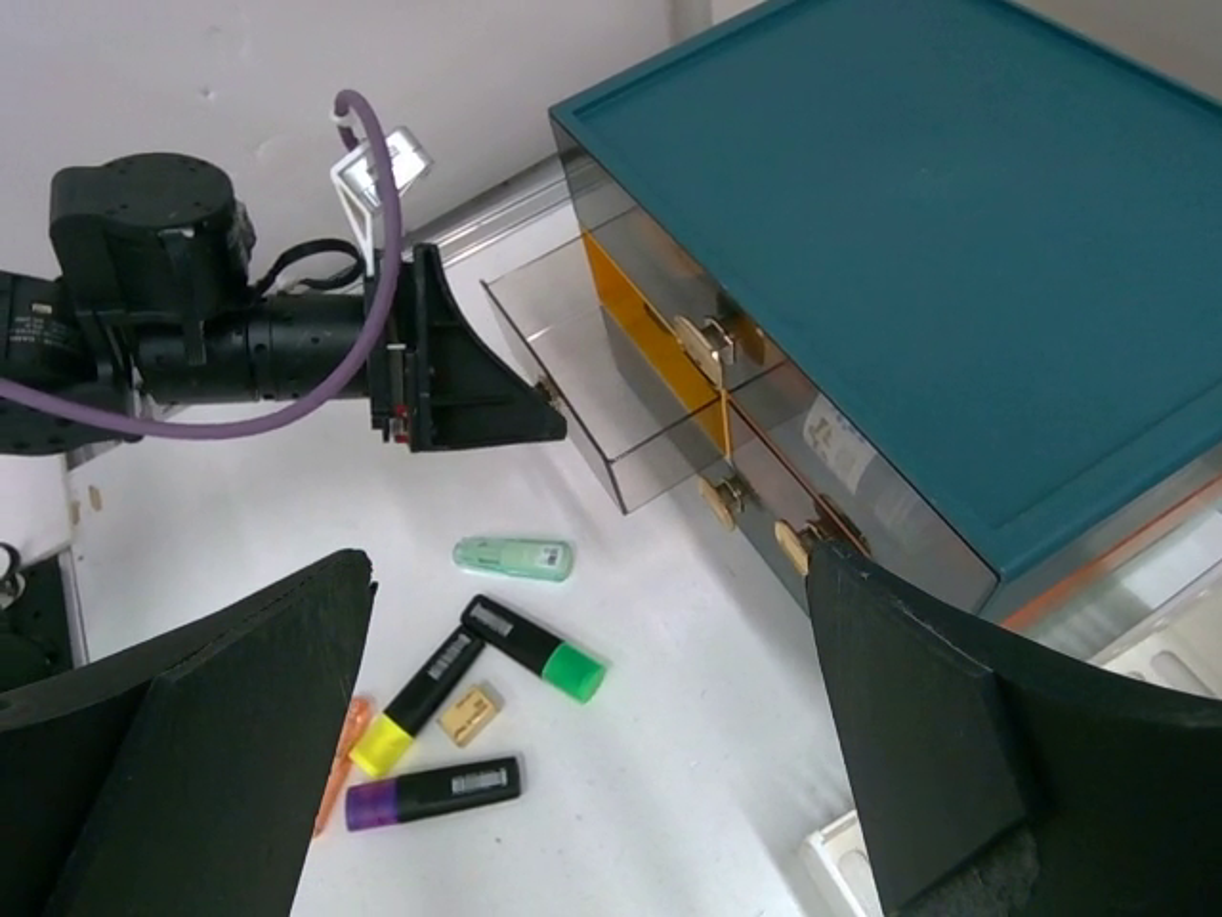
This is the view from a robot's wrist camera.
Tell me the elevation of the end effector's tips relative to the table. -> 0.334 metres
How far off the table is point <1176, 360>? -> 0.232 metres
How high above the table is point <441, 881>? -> 0.000 metres
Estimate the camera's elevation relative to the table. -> 0.468 metres
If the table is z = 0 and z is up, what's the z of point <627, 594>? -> 0.000 metres
